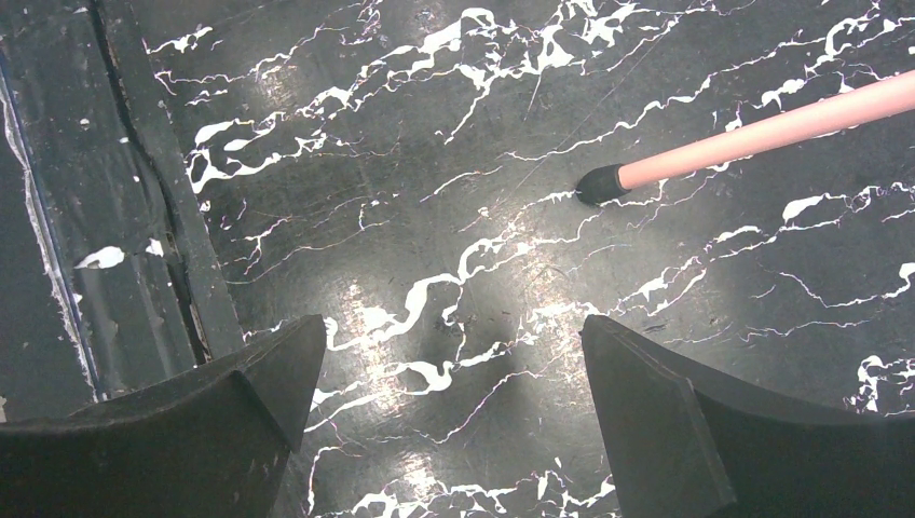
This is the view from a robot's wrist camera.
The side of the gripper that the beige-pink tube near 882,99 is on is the right.
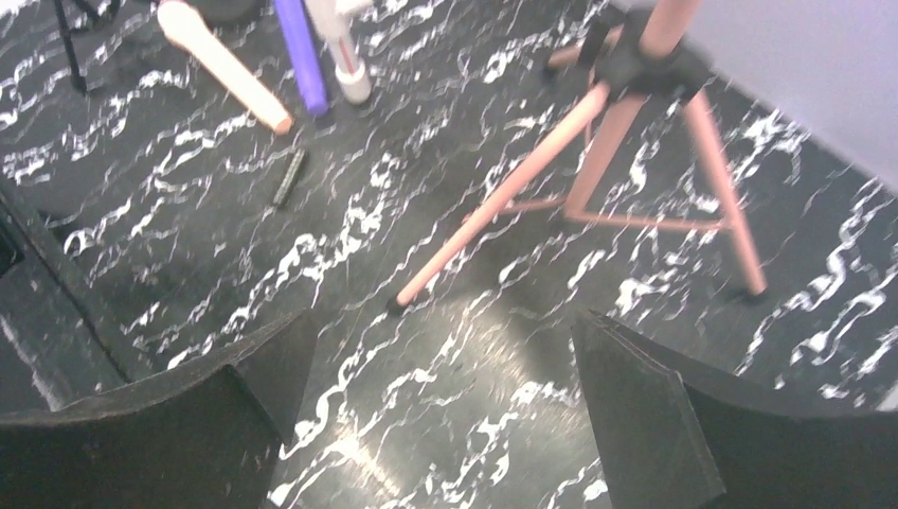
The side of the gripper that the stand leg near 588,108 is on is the right.
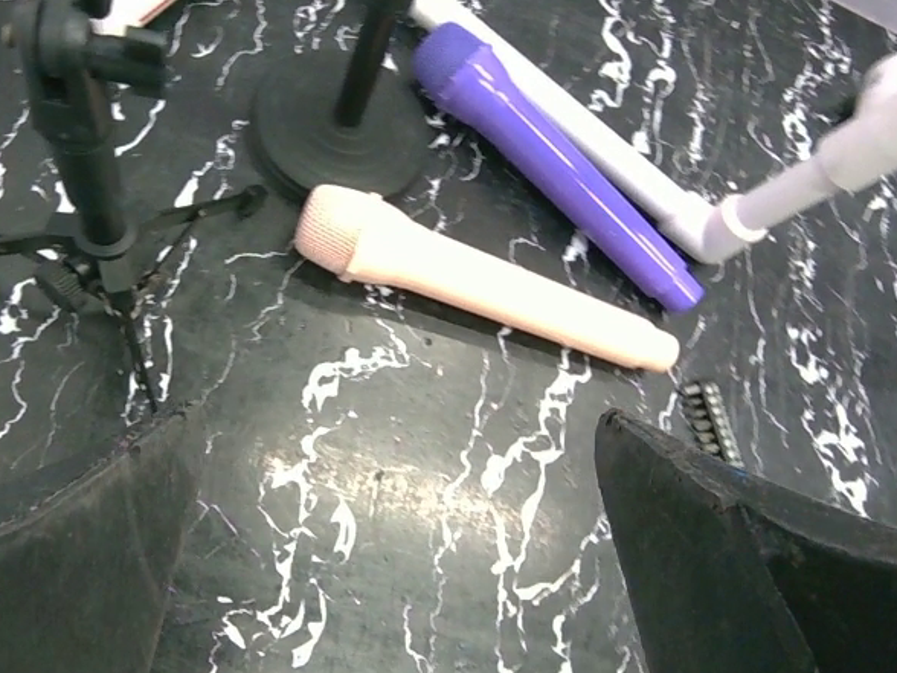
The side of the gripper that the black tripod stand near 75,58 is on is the left.
